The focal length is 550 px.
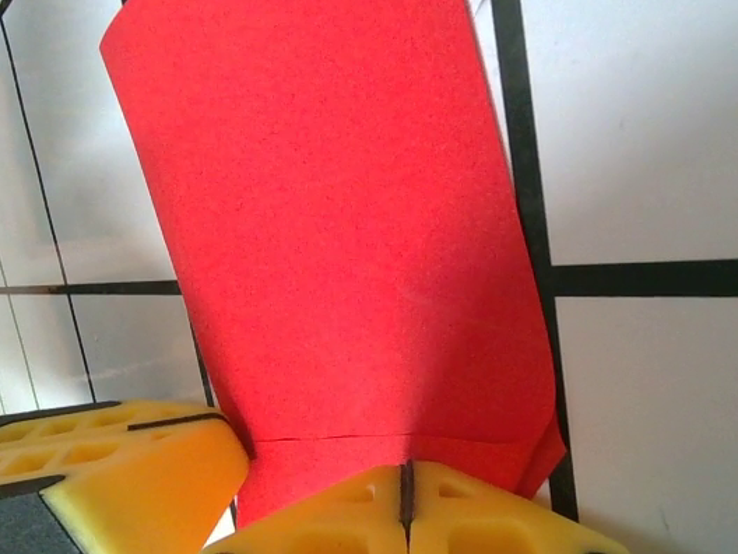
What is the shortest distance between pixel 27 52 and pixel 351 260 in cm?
16.5

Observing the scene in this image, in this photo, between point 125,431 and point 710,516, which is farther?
point 125,431

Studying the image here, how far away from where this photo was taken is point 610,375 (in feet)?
0.216

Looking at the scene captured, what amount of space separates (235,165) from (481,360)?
0.210 ft

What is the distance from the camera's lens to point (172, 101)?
0.123 m

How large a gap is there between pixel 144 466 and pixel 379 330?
0.196 ft

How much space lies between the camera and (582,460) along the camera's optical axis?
7.1 cm

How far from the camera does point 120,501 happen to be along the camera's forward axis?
0.355 ft

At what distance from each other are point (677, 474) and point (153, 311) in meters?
0.140

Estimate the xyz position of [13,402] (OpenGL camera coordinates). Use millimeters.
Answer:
(-215, -76, -341)

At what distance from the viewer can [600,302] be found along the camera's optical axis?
65 mm

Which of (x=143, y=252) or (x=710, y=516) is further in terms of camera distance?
(x=143, y=252)

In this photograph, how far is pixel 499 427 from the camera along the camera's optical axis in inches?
3.11

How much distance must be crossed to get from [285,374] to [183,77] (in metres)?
0.065

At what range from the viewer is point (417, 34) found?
0.076m

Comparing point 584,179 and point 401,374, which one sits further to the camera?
point 401,374

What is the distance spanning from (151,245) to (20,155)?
0.365 feet

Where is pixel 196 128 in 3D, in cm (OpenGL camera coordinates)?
(-3.6, 3.1, -11.9)

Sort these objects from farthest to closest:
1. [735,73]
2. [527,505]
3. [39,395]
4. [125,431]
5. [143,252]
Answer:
1. [39,395]
2. [143,252]
3. [125,431]
4. [527,505]
5. [735,73]

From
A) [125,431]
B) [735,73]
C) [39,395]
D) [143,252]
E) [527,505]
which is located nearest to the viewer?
[735,73]

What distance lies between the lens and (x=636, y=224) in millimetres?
60

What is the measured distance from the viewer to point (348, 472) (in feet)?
0.351

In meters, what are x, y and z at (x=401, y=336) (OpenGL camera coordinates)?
(0.005, -0.010, -0.089)
